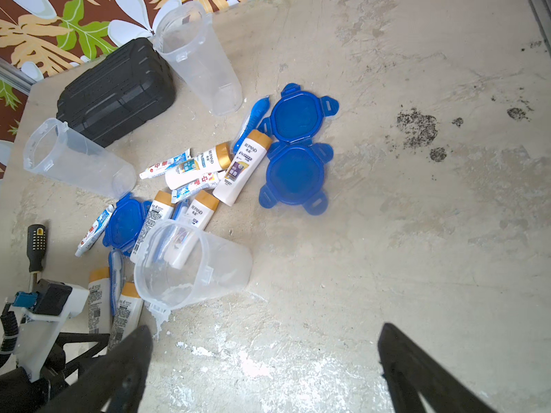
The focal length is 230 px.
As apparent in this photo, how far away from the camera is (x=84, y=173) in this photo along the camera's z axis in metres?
0.36

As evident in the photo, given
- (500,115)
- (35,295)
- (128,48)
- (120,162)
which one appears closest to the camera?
(35,295)

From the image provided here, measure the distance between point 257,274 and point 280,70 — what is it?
0.33m

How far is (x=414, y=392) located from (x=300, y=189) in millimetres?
271

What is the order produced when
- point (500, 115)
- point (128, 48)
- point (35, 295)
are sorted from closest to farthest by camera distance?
point (35, 295) → point (500, 115) → point (128, 48)

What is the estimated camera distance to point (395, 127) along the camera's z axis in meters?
0.34

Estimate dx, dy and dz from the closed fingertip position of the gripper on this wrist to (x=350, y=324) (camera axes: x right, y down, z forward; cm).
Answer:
(9.5, 8.4, 19.5)

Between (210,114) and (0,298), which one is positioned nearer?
(210,114)

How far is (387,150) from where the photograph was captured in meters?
0.33

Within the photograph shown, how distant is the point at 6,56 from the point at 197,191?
2.479 feet

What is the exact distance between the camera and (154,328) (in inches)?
14.09

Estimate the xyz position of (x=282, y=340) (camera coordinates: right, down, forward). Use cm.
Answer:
(0.8, 16.4, 30.5)

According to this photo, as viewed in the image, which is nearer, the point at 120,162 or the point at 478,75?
the point at 478,75

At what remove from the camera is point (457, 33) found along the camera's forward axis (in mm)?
346

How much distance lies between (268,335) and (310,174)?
21.4 cm

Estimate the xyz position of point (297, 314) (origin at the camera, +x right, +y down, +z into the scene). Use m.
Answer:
(0.028, 0.132, 0.308)

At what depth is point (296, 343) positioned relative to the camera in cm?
30.0

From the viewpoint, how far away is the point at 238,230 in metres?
0.36

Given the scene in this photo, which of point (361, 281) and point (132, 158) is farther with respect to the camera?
point (132, 158)

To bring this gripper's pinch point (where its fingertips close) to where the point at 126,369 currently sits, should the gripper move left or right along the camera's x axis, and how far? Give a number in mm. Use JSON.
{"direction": "left", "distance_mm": 46}

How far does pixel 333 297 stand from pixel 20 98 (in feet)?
3.35

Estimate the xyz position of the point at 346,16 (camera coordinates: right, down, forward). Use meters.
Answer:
(0.121, -0.304, 0.404)

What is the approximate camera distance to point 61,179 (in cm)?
34.0

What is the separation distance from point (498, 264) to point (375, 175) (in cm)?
15.7

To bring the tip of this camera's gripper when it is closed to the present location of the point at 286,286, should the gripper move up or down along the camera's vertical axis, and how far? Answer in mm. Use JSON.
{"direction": "down", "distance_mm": 52}

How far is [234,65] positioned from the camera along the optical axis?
0.45m

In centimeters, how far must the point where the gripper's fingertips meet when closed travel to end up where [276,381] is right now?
25.5
